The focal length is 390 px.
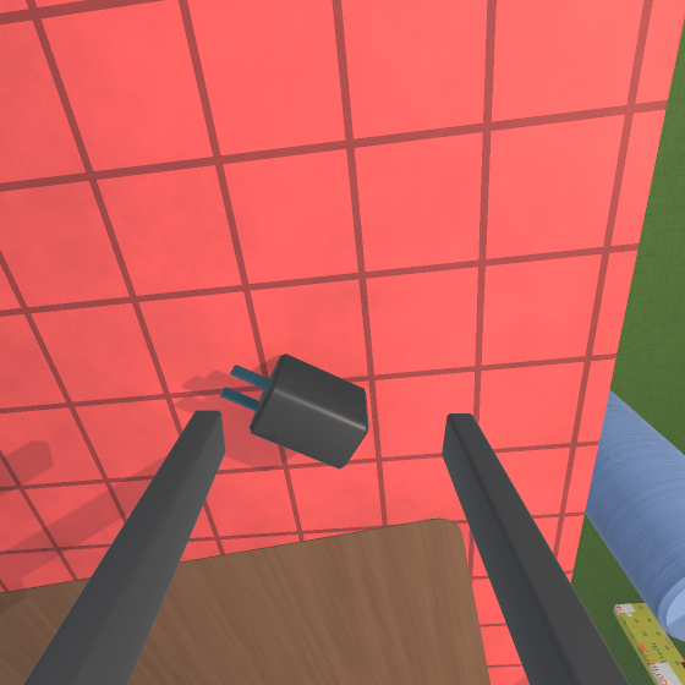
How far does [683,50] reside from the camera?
29.51 inches

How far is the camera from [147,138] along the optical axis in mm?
157

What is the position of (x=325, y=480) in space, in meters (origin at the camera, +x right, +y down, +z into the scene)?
(-0.010, 0.081, 0.231)

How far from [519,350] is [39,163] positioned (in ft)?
0.744

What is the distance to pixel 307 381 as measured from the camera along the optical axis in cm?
18.0

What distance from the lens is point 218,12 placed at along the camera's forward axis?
14.0 cm

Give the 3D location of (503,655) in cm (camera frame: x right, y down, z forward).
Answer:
(12.3, 24.0, 30.3)

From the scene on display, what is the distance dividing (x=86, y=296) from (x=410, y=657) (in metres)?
0.337

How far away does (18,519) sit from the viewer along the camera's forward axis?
0.813 ft

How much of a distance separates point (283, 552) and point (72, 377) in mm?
164

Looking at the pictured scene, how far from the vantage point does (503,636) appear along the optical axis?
293 mm

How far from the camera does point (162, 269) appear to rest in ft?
0.589

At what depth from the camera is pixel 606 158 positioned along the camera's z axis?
15.8cm

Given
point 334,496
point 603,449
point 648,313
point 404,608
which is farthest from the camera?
point 648,313

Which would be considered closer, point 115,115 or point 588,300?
point 115,115

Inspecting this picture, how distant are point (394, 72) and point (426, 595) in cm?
30.5

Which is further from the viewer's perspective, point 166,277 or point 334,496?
point 334,496

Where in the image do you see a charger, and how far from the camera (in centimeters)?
(306, 410), 16.7 centimeters
